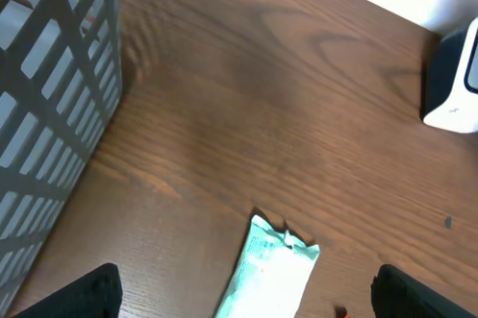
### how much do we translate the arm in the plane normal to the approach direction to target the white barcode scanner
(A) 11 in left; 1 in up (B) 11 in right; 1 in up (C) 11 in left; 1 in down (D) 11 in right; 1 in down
B

